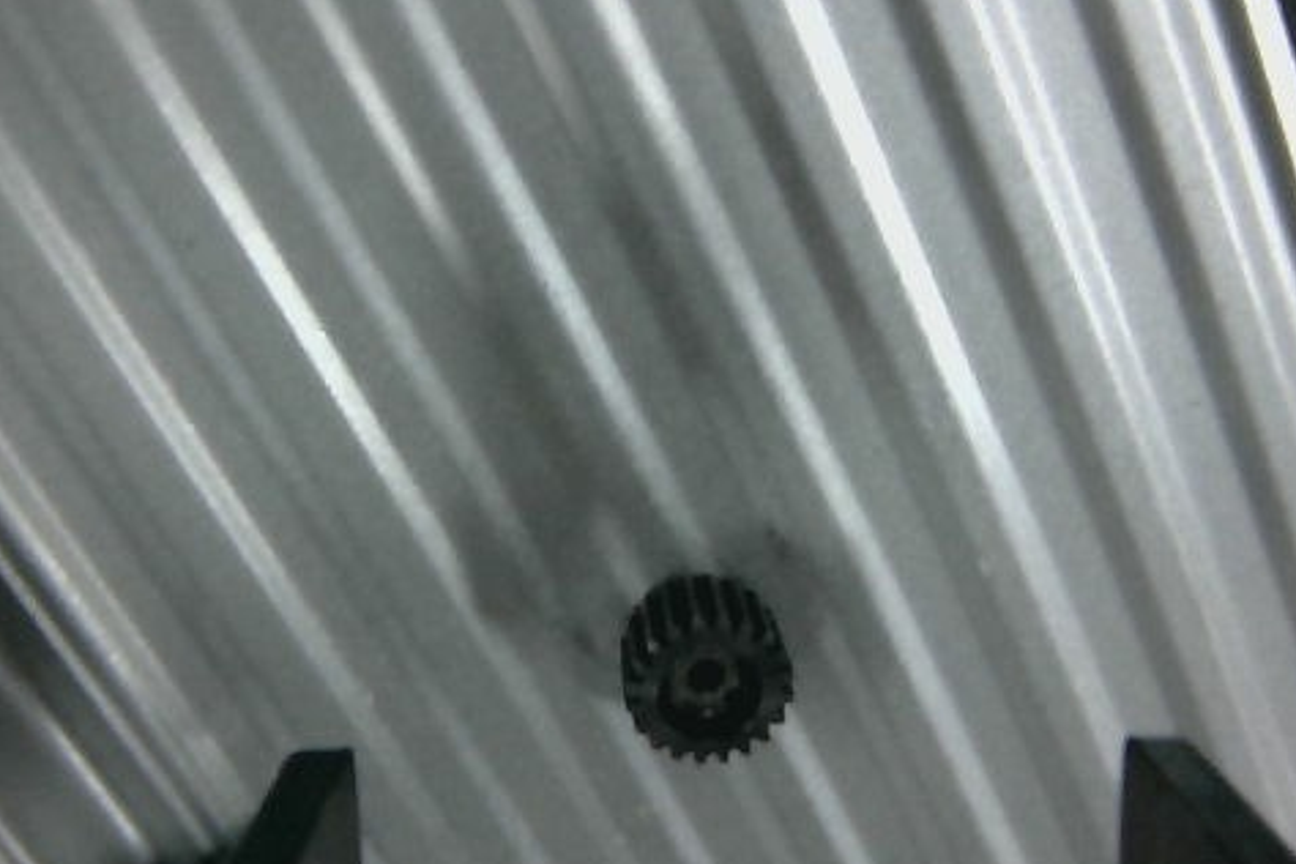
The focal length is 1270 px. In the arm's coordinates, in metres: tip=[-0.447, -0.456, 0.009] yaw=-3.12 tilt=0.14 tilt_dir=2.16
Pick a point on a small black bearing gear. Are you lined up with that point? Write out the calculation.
Small black bearing gear: pixel (701, 671)
Going straight down, the gripper lands at: (726, 755)
Gap right in the picture ≈ -0.003 m
Gap up in the picture ≈ 0.009 m
Picture right, in the arm's axes = (cos(yaw), sin(yaw)) = (cos(-3.12), sin(-3.12)) = (-1.000, -0.022)
Picture up, in the arm's axes = (-sin(yaw), cos(yaw)) = (0.022, -1.000)
Move = gap right × picture right + gap up × picture up = -0.003 × (-1.000, -0.022) + 0.009 × (0.022, -1.000) = (0.003, -0.009) m
New position = tip + move = (-0.447, -0.456) + (0.003, -0.009) = (-0.444, -0.465) m
Length of the move = √(0.003² + (-0.009)²) = 0.009 m
Lined up (within 0.02 m)? 0.009 < 0.02, so yes
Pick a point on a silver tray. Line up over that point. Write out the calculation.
Silver tray: pixel (903, 66)
Going straight down, the gripper lands at: (726, 755)
Gap right in the picture ≈ 0.023 m
Gap up in the picture ≈ 0.087 m
Picture right, in the arm's axes = (cos(yaw), sin(yaw)) = (cos(-3.12), sin(-3.12)) = (-1.000, -0.022)
Picture up, in the arm's axes = (-sin(yaw), cos(yaw)) = (0.022, -1.000)
Move = gap right × picture right + gap up × picture up = 0.023 × (-1.000, -0.022) + 0.087 × (0.022, -1.000) = (-0.021, -0.088) m
New position = tip + move = (-0.447, -0.456) + (-0.021, -0.088) = (-0.468, -0.544) m
Length of the move = √((-0.021)² + (-0.088)²) = 0.090 m
Lined up before moving (within 0.02 m)? 0.090 ≥ 0.02, so no
